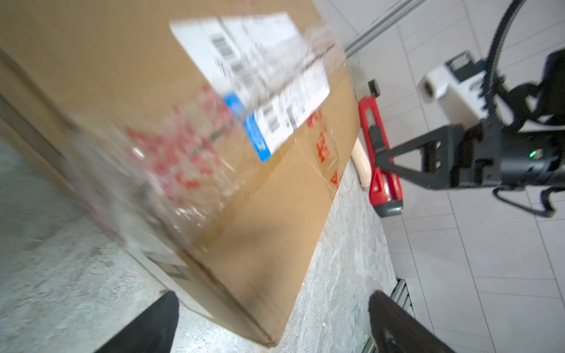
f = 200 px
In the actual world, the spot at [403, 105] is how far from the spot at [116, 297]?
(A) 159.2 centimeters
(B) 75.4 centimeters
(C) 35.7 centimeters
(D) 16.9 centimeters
B

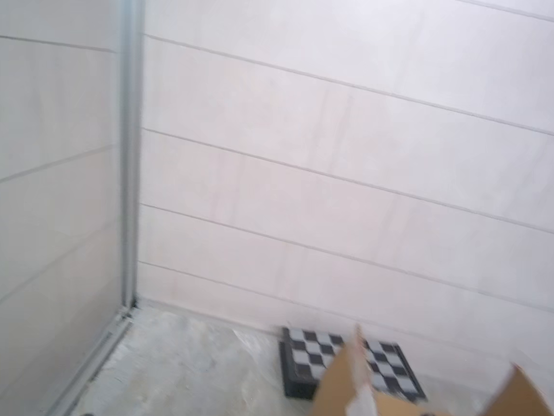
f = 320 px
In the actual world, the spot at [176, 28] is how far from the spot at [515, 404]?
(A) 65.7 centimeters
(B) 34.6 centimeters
A

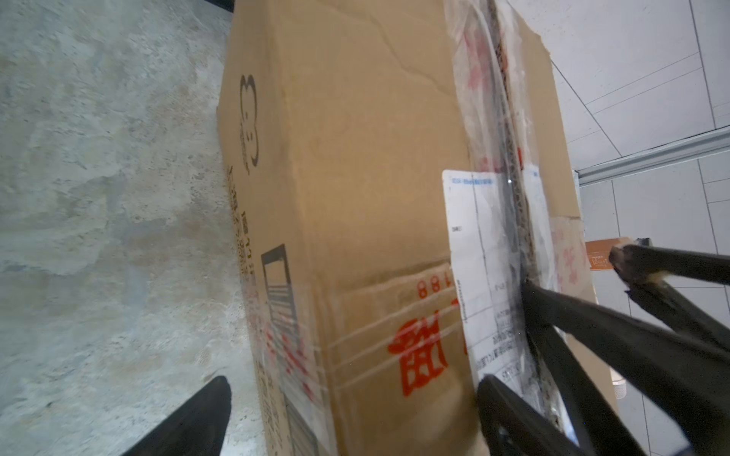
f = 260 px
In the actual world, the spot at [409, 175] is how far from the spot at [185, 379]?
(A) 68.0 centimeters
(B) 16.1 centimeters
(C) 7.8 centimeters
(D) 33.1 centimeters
B

